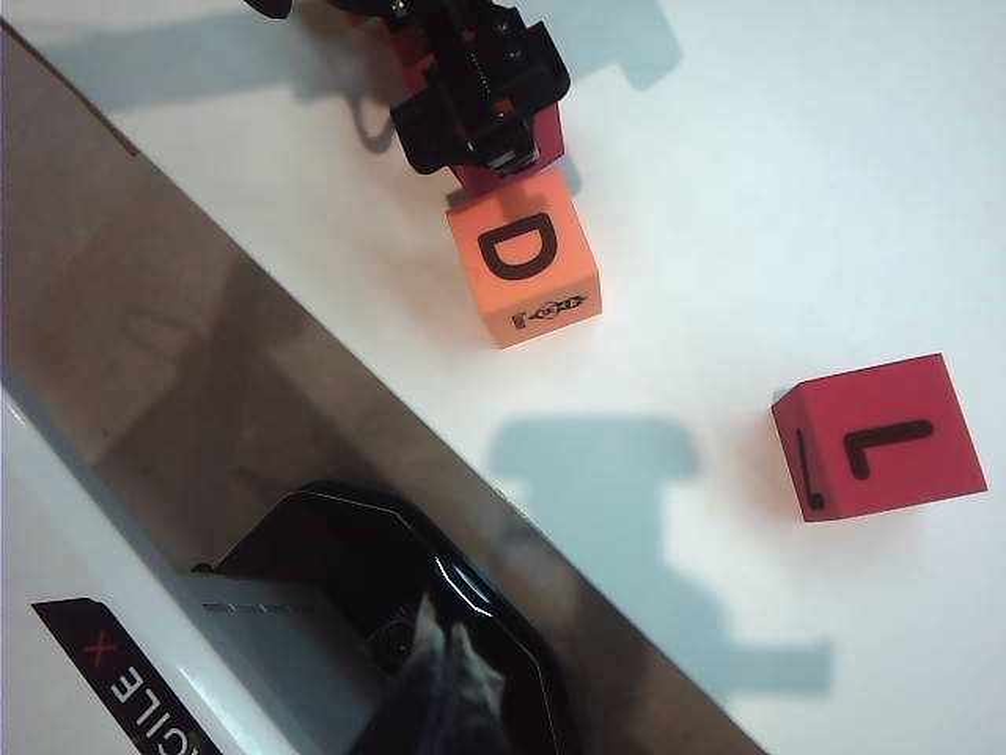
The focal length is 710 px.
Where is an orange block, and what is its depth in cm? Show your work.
Location: (519, 235)
Opposite edges: (501, 189), (553, 329)
Size in the image = sqrt((553 - 501)^2 + (329 - 189)^2) = 149 px
Real size: about 6.6 cm
Depth = focal length * real size / size in the image = 710 * 6.6 / 149 = 31.4 cm
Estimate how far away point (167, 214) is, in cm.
129.1
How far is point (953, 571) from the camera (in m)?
0.287
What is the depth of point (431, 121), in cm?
24.0
